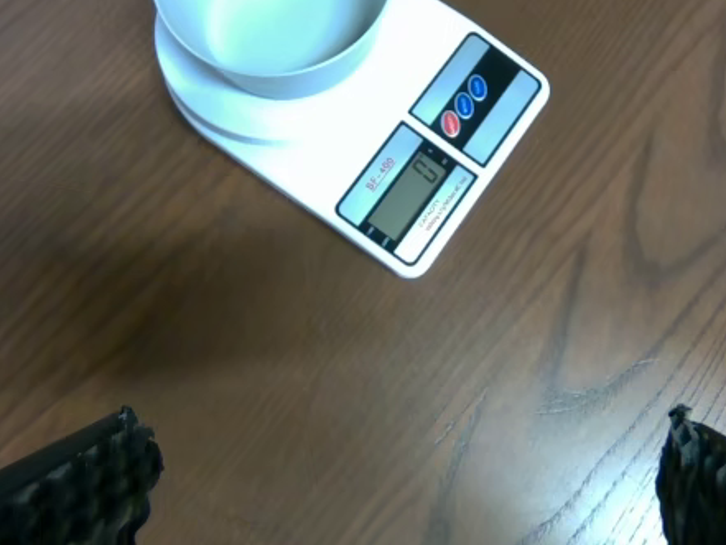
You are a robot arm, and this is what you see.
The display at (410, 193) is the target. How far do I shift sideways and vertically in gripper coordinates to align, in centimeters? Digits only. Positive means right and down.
-0.1, 2.7
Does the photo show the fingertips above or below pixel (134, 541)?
above
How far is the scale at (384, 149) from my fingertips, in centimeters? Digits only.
23.4
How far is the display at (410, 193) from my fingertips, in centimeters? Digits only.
22.3
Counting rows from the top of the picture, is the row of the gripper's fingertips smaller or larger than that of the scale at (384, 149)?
larger
